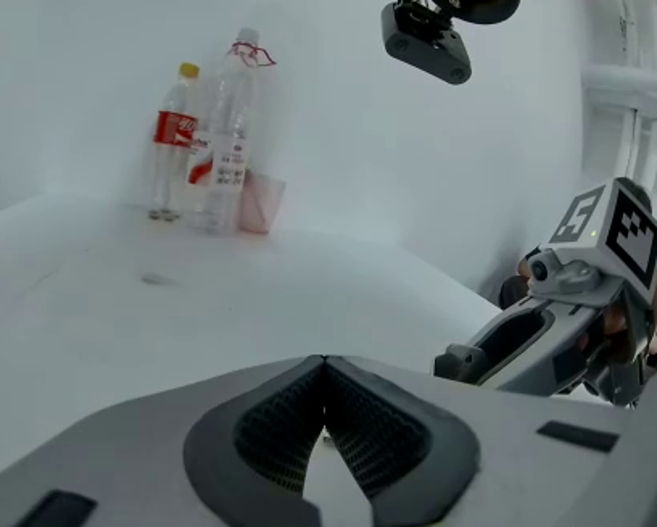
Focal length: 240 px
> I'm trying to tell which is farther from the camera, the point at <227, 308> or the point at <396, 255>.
point at <396, 255>
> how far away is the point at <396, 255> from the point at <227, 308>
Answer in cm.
41.5
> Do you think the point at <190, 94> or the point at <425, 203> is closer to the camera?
point at <190, 94>
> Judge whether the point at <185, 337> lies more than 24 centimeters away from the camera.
No
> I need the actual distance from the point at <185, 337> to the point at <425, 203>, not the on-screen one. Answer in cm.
62.4
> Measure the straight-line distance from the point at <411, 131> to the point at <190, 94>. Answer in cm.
46.2
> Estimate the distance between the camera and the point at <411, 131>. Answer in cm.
50.3
